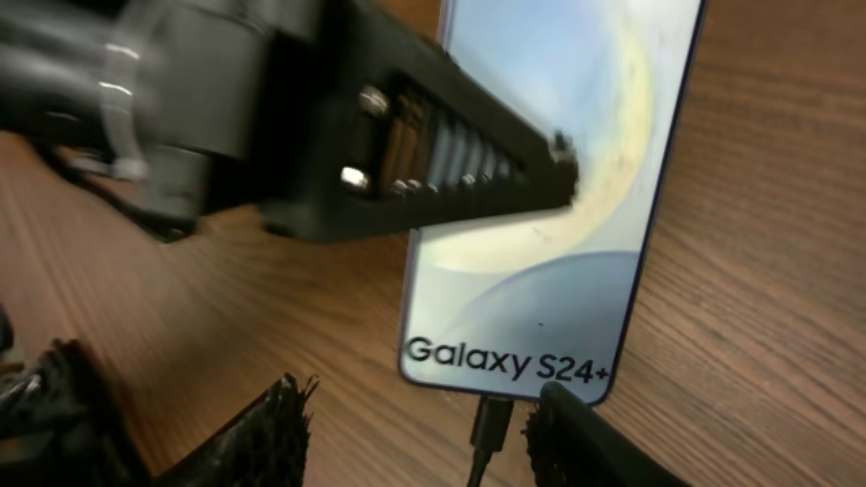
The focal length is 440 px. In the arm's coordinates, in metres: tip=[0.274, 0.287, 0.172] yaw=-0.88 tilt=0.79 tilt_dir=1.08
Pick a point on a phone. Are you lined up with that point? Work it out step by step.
Phone: pixel (521, 286)
Where the gripper would land if it went straight down: (495, 392)
Gap right in the picture: about 0.013 m
Gap up in the picture: about 0.035 m
Picture right, in the arm's axes = (cos(yaw), sin(yaw)) = (cos(-0.88), sin(-0.88)) = (0.637, -0.771)
Picture up, in the arm's axes = (-sin(yaw), cos(yaw)) = (0.771, 0.637)
Move = gap right * picture right + gap up * picture up = 0.013 * (0.637, -0.771) + 0.035 * (0.771, 0.637) = (0.035, 0.012) m
Goal = tip + move = (0.274, 0.287) + (0.035, 0.012) = (0.309, 0.299) m
Length of the move = sqrt(0.035^2 + 0.012^2) = 0.037 m
Lined up (within 0.02 m)? 0.037 >= 0.02, so no
